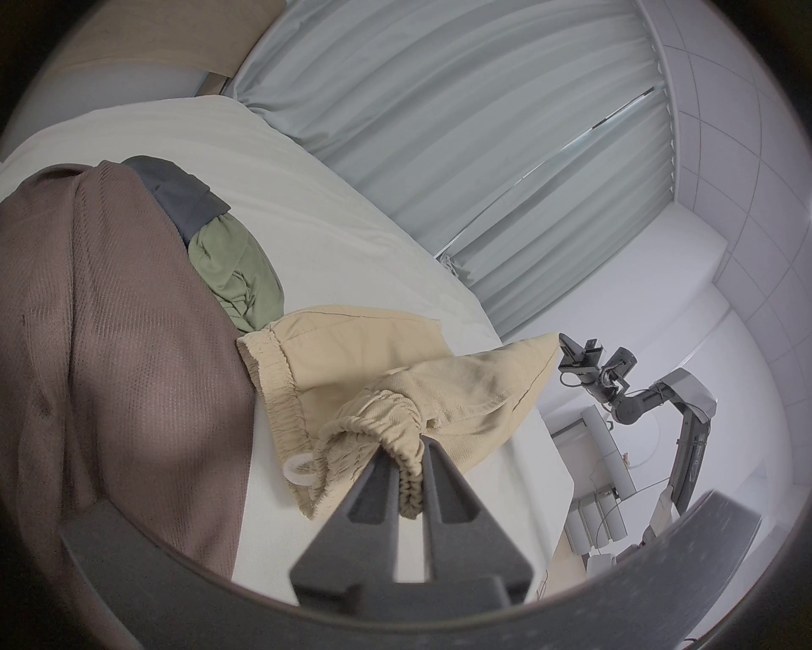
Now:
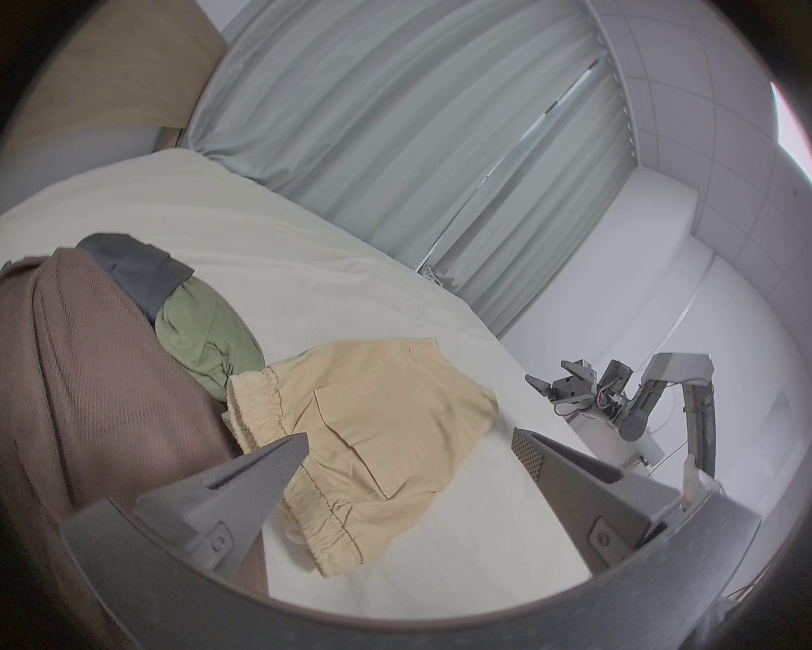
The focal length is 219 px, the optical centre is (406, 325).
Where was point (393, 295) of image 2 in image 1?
[410, 273]
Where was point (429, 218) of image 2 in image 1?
[457, 207]
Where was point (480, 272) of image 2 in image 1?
[497, 271]
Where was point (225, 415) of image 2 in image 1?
[240, 341]
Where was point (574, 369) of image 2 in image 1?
moved
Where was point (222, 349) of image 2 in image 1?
[248, 281]
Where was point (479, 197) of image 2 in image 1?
[511, 197]
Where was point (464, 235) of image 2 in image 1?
[489, 231]
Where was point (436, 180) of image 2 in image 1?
[471, 171]
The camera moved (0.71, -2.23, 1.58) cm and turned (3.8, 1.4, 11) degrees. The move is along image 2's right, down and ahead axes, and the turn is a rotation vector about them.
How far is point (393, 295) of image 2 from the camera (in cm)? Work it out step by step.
In image 1: (410, 273)
Lens distortion: small
With the camera's turn undone = (410, 273) rotated by (-3.8, -1.4, -11) degrees = (396, 289)
Disparity in y = 289 - 295 = -6 px, too small to triangulate
Depth ~ 69.3 cm
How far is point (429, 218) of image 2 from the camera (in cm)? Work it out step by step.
In image 1: (457, 207)
Lens distortion: too large to triangulate
Depth ~ 119.3 cm
